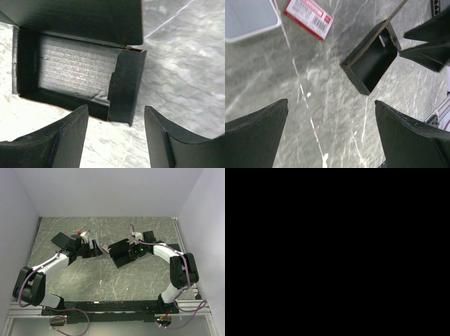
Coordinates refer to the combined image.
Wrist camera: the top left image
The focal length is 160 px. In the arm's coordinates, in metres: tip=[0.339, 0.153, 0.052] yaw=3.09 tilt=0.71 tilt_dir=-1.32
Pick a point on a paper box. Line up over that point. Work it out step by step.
Paper box: at (73, 75)
Where the gripper would land: (120, 105)
Gap right in the picture ≈ -0.068 m
Gap up in the picture ≈ 0.026 m
Picture right, in the arm's axes = (cos(yaw), sin(yaw)) = (cos(3.09), sin(3.09)) = (-0.999, 0.052)
Picture up, in the arm's axes = (-sin(yaw), cos(yaw)) = (-0.052, -0.999)
Move = gap right × picture right + gap up × picture up = -0.068 × (-0.999, 0.052) + 0.026 × (-0.052, -0.999) = (0.067, -0.030) m
Goal = tip + move = (0.339, 0.153) + (0.067, -0.030) = (0.406, 0.123) m
Distance to move = √(0.067² + (-0.030)²) = 0.073 m
Lined up to begin with (within 0.02 m)? 0.073 ≥ 0.02, so no
